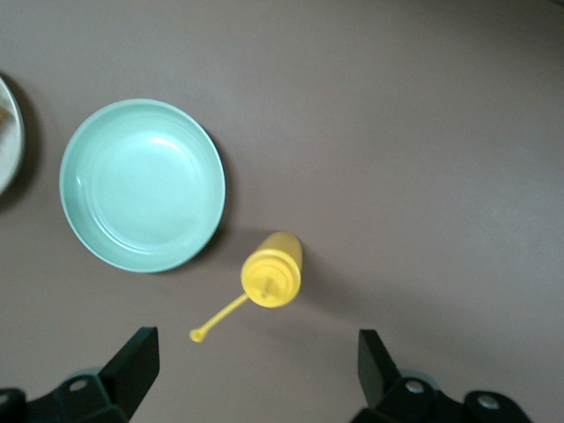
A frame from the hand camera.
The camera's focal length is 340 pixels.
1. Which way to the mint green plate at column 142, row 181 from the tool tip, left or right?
left
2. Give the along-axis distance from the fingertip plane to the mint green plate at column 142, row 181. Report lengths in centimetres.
26.1
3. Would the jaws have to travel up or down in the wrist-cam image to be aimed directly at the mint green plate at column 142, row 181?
up
